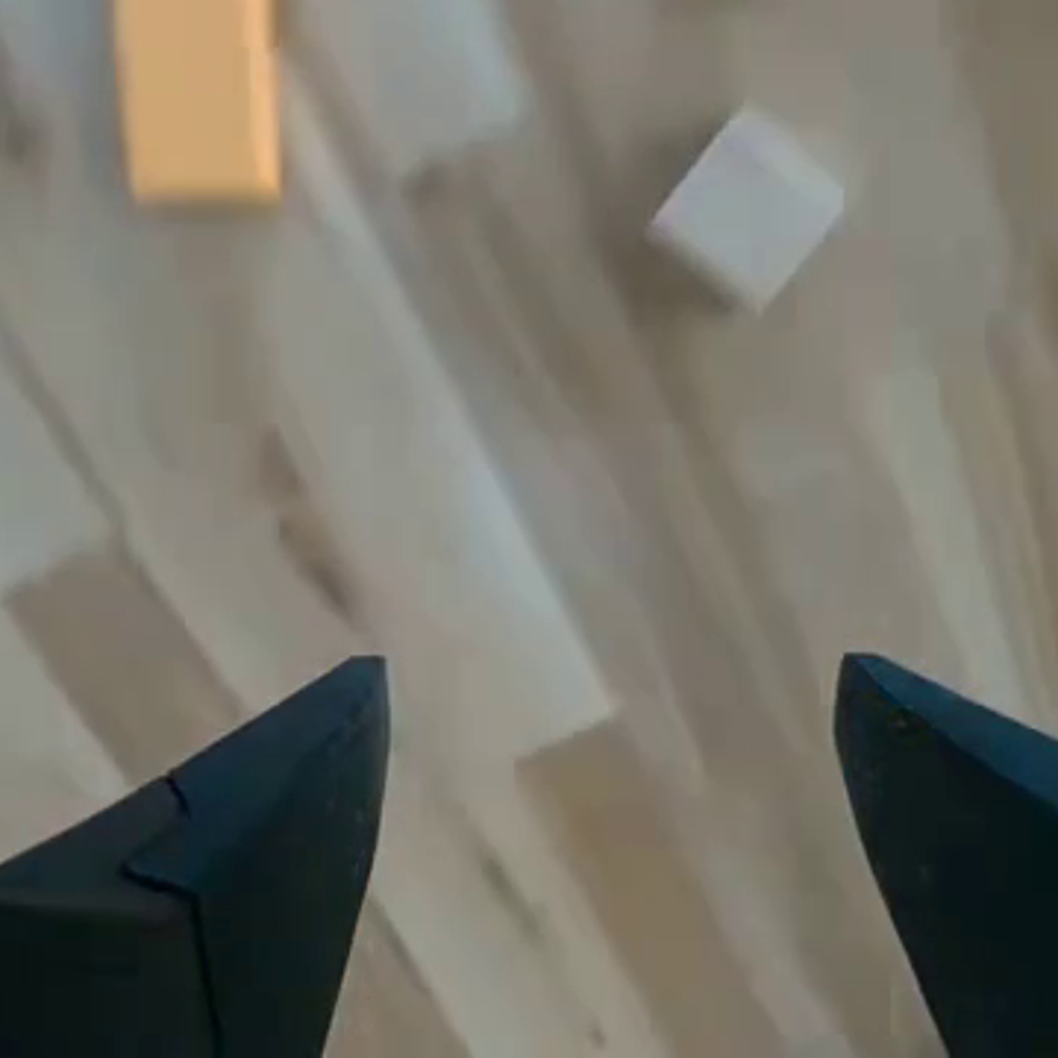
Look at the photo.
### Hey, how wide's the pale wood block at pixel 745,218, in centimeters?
3.0

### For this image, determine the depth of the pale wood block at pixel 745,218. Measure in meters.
0.205

